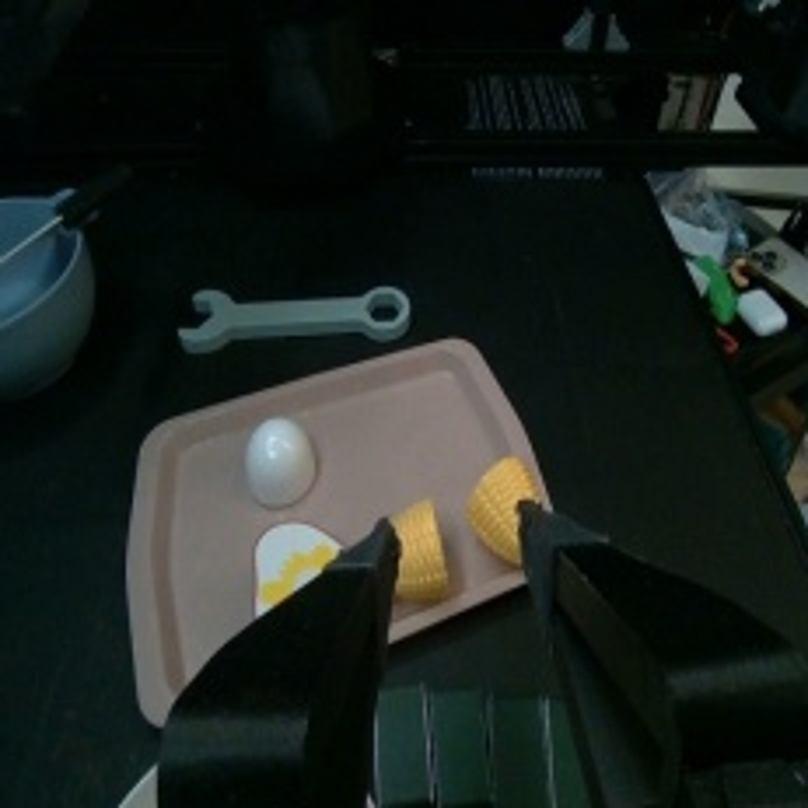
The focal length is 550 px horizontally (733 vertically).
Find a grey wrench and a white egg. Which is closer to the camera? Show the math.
Grey wrench: at (299, 316), depth ≈ 38.8 cm
White egg: at (278, 449), depth ≈ 30.5 cm
Depths: 30.5 < 38.8
Closer to the camera: white egg
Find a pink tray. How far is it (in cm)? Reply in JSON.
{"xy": [211, 526], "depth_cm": 30.4}
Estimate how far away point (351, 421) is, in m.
0.350
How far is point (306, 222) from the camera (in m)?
0.469
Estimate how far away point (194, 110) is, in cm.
55.2
